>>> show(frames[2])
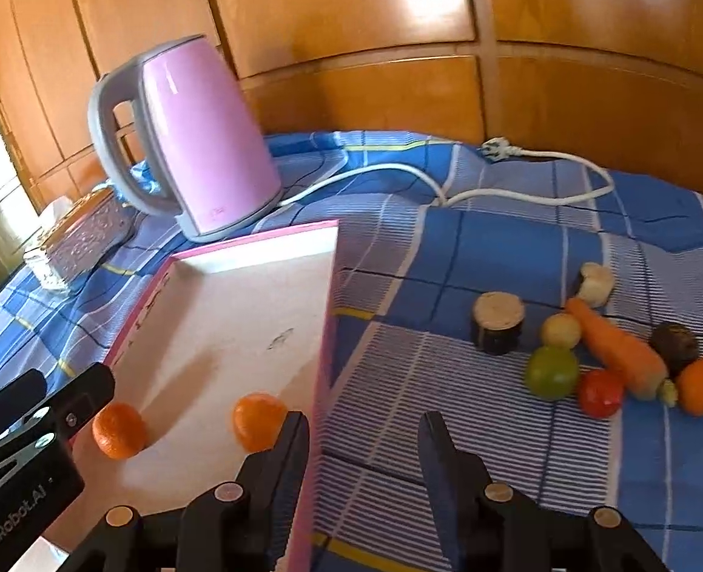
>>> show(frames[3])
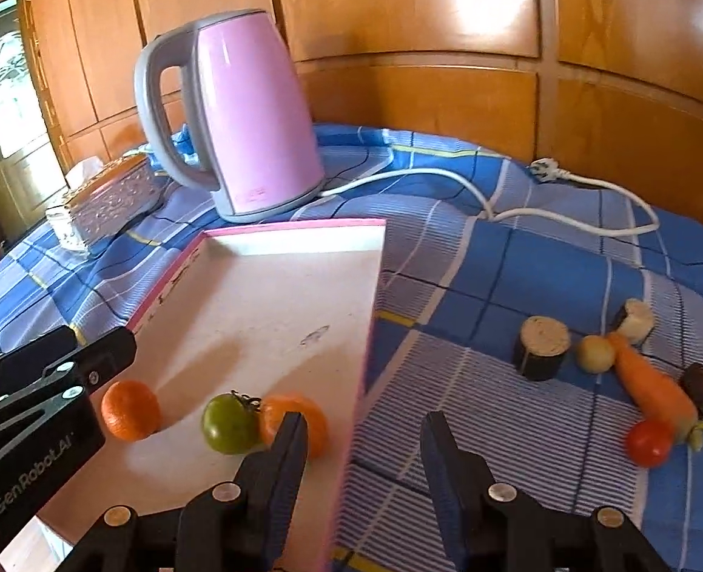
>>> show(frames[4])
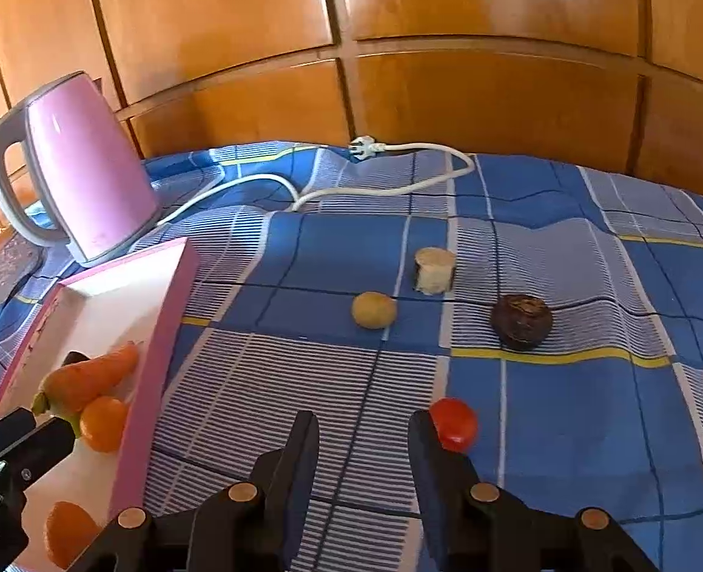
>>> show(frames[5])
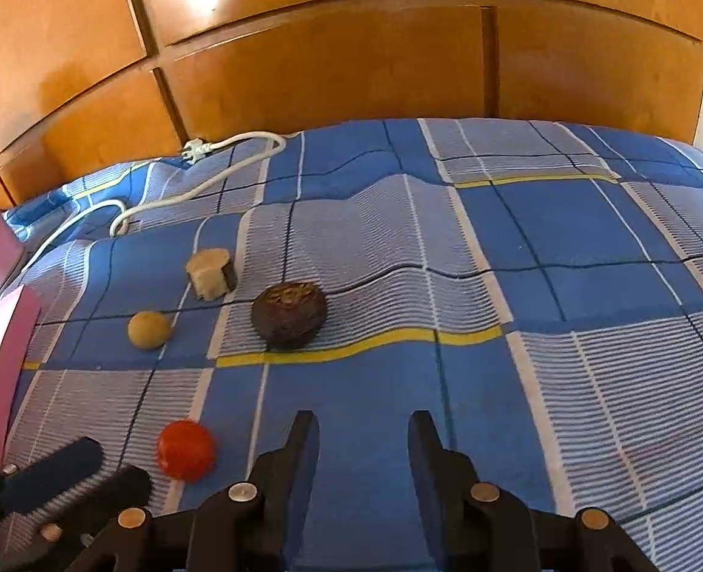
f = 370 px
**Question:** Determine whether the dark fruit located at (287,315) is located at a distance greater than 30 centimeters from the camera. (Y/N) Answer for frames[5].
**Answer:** N

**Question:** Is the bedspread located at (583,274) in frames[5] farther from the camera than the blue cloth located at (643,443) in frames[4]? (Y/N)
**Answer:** Y

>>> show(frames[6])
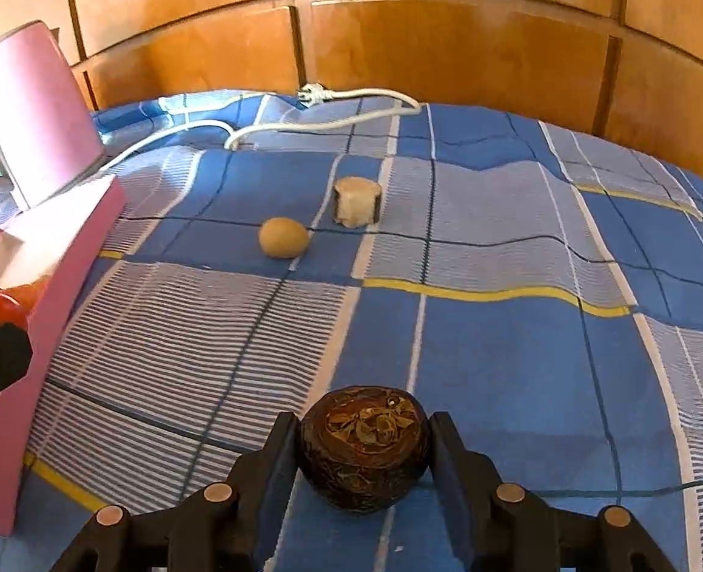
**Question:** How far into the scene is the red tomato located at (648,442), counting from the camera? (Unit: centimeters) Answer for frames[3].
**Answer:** 14.6

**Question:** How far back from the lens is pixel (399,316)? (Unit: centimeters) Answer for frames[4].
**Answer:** 26.2

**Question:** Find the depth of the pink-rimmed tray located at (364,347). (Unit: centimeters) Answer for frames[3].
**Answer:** 20.6

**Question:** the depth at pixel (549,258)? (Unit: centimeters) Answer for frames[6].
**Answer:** 20.7

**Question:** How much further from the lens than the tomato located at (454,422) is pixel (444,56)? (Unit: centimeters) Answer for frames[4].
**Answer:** 21.6

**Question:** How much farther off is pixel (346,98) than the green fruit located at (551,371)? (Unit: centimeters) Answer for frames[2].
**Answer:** 30.9

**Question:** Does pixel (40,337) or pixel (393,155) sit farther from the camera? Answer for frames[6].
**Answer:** pixel (393,155)

